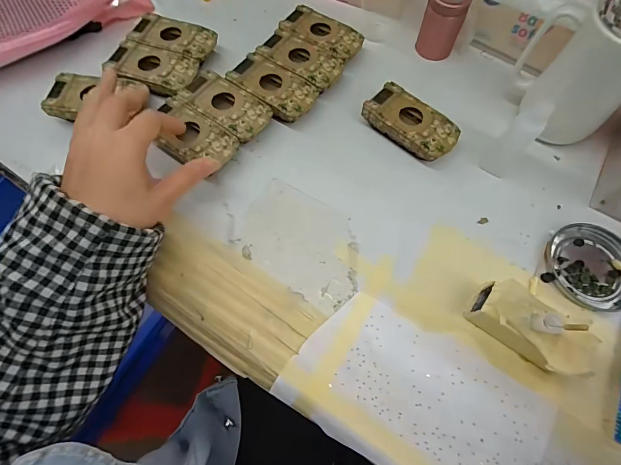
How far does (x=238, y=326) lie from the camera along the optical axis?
268mm

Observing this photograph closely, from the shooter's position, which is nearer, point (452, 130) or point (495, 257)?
point (495, 257)

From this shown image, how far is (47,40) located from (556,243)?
0.588 m

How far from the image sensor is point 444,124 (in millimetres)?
330

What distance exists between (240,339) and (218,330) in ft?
0.067

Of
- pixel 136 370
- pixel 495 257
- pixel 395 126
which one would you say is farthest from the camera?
pixel 136 370

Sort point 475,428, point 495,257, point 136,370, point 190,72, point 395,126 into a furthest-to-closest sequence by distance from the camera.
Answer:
1. point 136,370
2. point 190,72
3. point 395,126
4. point 495,257
5. point 475,428

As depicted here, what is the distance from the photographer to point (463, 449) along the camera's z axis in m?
0.239

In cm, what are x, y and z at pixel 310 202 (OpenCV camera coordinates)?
(0.0, -2.9, 32.2)

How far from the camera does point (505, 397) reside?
9.90 inches

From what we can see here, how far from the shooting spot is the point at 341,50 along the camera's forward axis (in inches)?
14.82

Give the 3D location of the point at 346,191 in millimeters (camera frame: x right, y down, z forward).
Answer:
(36, -41, 325)

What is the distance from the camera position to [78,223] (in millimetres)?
211

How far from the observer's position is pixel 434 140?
0.323 meters

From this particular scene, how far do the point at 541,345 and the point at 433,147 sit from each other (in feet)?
0.633

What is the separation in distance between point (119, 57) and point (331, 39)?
0.783ft

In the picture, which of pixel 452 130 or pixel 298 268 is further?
pixel 452 130

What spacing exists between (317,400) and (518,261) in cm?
21.5

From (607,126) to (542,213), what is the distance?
0.141m

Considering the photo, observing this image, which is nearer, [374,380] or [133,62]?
[374,380]

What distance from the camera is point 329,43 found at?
14.89 inches

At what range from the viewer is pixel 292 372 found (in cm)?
26.0

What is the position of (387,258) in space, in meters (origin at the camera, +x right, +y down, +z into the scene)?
(0.070, 0.024, 0.297)
